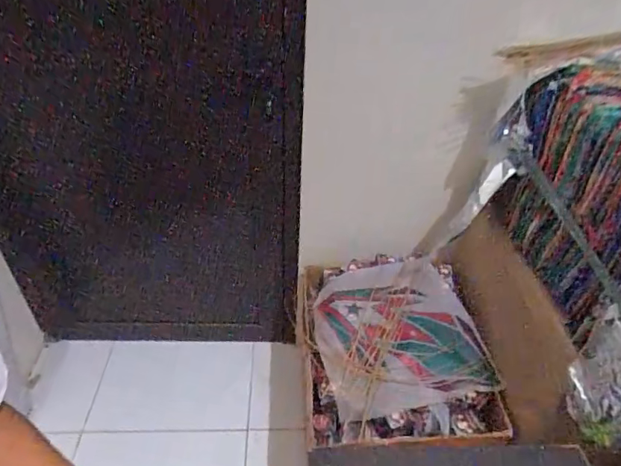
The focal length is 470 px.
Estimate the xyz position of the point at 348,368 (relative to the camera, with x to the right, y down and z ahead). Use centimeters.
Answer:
(9.0, 31.8, 109.6)

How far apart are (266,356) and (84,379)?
0.67 m

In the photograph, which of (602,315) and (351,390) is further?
(351,390)

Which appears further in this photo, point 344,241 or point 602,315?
point 344,241

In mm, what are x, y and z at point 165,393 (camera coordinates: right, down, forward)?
(-500, 554, 1610)

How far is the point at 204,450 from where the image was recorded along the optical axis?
4.787 feet

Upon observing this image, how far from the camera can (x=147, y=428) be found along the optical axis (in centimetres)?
151.0

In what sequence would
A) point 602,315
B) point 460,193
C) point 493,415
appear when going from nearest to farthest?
point 602,315
point 493,415
point 460,193

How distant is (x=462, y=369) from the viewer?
1.07m

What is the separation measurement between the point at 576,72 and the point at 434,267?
1.952 ft

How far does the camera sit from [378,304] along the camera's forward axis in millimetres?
1219

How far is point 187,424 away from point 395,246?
88.6cm

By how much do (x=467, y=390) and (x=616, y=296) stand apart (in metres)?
0.42

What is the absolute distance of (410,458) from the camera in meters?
0.65

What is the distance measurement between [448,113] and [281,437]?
1.06 metres

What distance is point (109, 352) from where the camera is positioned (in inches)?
67.57

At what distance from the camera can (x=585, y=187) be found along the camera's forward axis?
32.62 inches

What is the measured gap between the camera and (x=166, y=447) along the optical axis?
57.63 inches

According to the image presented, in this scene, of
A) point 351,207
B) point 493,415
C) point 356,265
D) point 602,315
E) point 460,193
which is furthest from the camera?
point 351,207

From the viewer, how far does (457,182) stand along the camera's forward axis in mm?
1190

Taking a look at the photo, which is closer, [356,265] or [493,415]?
[493,415]

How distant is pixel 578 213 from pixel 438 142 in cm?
44.1

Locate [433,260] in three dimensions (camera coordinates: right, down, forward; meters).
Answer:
(0.339, 0.075, 1.291)
